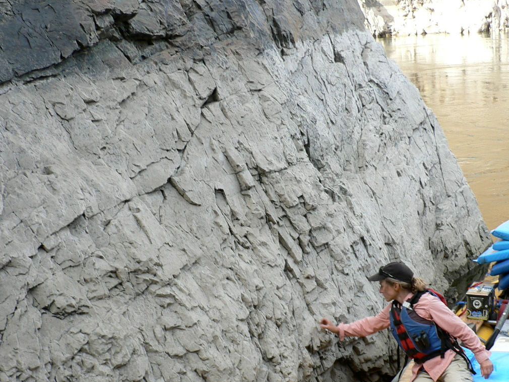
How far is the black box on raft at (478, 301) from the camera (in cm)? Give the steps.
Edges: (480, 281), (480, 320)
Physical size: about 35.8 cm
Apparent size = 320 - 281 = 39 px
Focal length: about 710 px
Depth = focal length * physical size / apparent size = 710 * 35.8 / 39 = 651.7 cm
